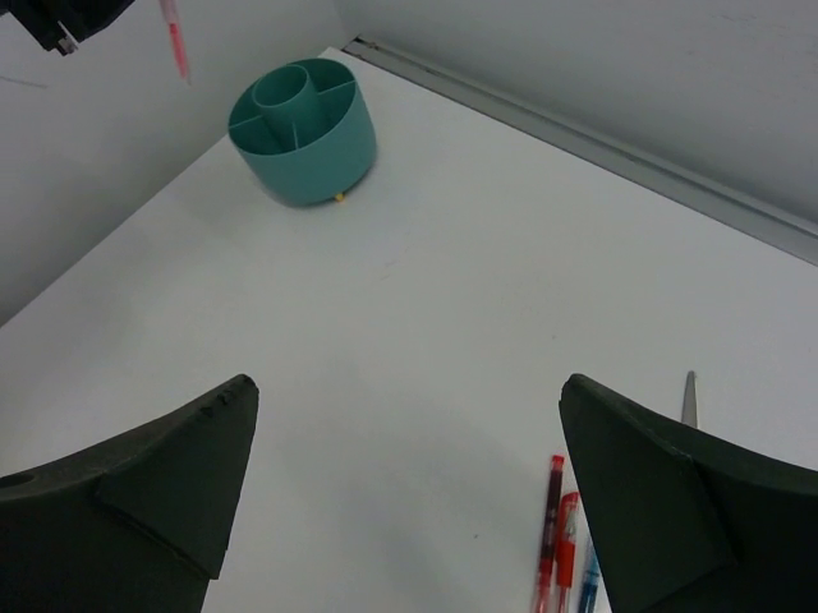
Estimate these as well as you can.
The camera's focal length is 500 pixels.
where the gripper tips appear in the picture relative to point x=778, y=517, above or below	Above.
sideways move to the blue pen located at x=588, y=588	12.1 cm to the right.
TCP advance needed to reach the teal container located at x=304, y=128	40.8 cm.
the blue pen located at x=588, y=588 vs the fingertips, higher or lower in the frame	Lower.
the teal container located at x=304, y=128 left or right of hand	Left.
